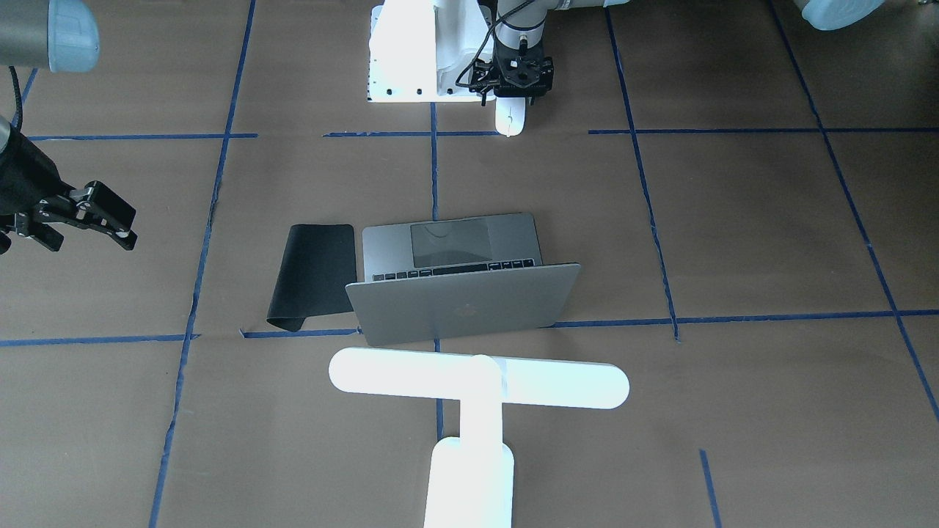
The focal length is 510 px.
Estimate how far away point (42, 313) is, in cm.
81.3
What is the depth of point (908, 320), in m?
0.881
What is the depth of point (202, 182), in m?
0.928
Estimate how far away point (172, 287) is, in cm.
84.5
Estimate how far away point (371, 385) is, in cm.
46.1
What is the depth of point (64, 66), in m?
0.534
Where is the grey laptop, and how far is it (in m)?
(456, 280), 0.653 m
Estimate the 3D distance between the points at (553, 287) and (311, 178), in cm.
51.6
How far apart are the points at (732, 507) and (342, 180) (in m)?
0.834
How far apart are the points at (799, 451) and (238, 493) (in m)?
0.841
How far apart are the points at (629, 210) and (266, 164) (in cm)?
68.7
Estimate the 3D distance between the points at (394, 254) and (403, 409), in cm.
26.4
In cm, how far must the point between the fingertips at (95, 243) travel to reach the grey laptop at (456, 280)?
43.7
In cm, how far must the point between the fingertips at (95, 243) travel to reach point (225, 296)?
25.2
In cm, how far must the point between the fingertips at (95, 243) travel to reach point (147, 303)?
25.6
